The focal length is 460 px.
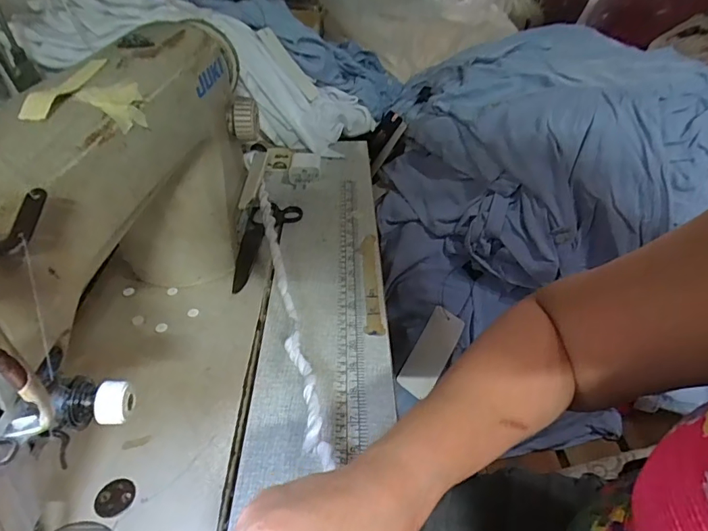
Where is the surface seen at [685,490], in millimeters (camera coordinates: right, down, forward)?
(159, 108, 224)

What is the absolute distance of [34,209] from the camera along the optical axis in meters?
0.181

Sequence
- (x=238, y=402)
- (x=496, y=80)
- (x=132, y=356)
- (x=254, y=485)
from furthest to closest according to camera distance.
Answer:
(x=496, y=80) > (x=132, y=356) > (x=238, y=402) > (x=254, y=485)

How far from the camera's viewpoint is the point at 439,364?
1.976 feet

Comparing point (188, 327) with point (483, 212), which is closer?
point (188, 327)

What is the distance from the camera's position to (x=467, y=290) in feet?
1.954

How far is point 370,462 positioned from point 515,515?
277 millimetres

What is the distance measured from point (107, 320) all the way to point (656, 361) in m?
0.441

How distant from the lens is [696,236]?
0.873 feet

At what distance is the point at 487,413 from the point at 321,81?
0.636 m

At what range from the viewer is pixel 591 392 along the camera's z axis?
13.28 inches

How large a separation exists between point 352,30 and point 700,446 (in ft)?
3.550

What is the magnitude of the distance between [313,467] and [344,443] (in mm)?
28

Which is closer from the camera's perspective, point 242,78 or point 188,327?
point 188,327

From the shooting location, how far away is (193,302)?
0.447 m

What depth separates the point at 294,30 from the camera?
71.6 cm

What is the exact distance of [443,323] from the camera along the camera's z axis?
602 millimetres

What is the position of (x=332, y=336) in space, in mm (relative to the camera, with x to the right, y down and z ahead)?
(-20, 63, 416)

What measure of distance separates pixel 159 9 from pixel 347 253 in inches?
17.05

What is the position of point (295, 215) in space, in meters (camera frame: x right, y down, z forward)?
(-0.072, -0.062, 0.570)

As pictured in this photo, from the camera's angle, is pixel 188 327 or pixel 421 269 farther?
pixel 421 269

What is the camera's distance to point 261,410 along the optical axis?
354mm

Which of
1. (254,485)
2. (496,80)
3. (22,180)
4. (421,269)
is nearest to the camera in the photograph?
(22,180)
